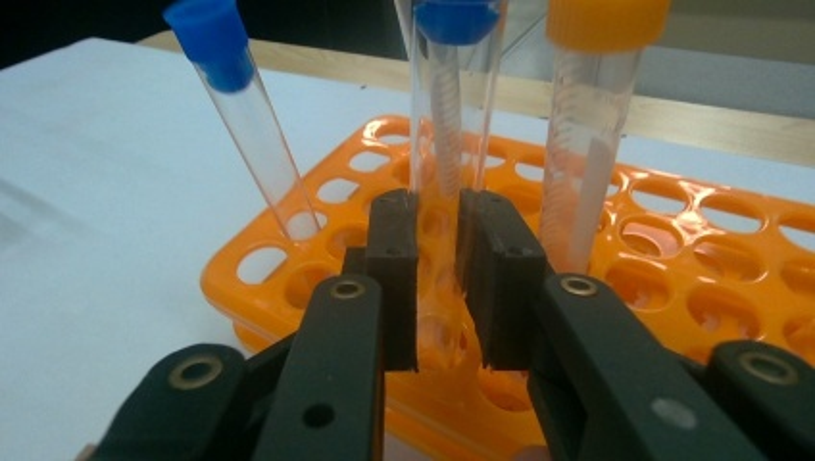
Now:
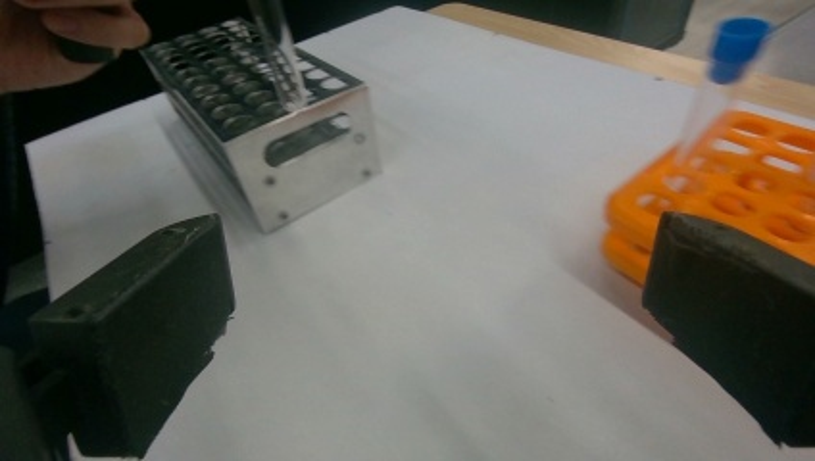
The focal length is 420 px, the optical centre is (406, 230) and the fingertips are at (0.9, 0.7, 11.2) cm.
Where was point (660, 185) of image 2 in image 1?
[276, 236]
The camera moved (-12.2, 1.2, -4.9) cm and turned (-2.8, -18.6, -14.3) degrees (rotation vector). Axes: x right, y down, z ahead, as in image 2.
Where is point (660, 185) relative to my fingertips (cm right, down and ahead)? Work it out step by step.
Same point in image 1: (276, 236)
Lens distortion: small
Corrected for the turn = (276, 236) rotated by (2.8, 18.6, 14.3) degrees = (420, 201)
Disparity in x = 420 - 660 = -240 px
Pixels from centre = 420 - 406 = 14 px
Depth = (focal length * move right - pixels from centre * move ahead) / disparity = (420 * (-12.2) - 14 * (-4.9)) / (-240) = (-5124 - (-68.6)) / (-240) = -5055.4 / (-240) = 21.1 cm
Right of the camera = (x - centre x) * depth / focal length = (660 - 406) * 21.1 / 420 = 12.8 cm
Down from the camera = (y - centre y) * depth / focal length = (185 - 230) * 21.1 / 420 = -2.3 cm
From the fingertips = (right, down, depth) - fingertips = (12.8, -2.3, 21.1) - (0.9, 0.7, 11.2) = (11.9, -3.0, 9.9) cm
Is that point where the fingertips would close? no
